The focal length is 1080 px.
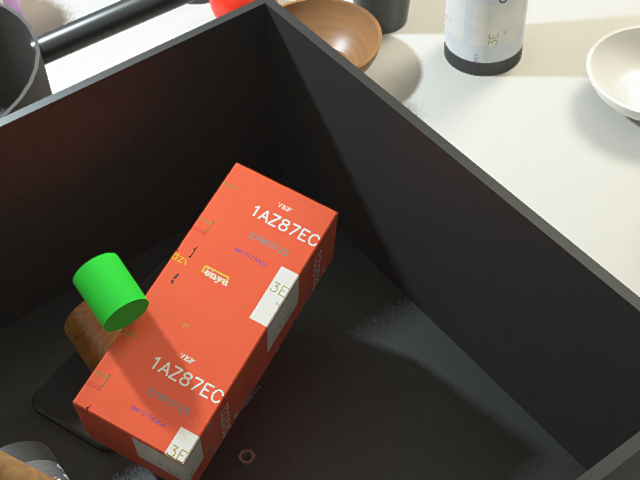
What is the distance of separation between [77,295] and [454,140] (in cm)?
32.6

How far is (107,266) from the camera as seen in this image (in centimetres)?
60.9

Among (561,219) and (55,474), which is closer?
(55,474)

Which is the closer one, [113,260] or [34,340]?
[113,260]

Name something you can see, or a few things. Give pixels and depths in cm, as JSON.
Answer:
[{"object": "box", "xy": [209, 326], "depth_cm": 62.6}]

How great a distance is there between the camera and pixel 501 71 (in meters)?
0.93

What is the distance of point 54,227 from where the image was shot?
742 millimetres

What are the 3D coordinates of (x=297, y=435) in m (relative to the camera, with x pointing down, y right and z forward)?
(0.127, -0.015, 0.701)

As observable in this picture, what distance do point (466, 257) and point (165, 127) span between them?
0.23 m

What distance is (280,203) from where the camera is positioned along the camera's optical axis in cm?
66.5

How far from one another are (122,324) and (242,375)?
75 mm

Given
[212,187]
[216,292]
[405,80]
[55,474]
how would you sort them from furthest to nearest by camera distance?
[405,80] → [212,187] → [216,292] → [55,474]

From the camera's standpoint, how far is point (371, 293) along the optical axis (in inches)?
30.55

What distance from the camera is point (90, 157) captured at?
723 millimetres

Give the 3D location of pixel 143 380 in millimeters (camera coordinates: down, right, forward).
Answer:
(79, -100, 609)

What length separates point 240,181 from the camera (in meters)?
0.67

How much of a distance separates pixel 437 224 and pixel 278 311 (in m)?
0.12

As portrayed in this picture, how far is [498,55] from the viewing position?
91.8 cm
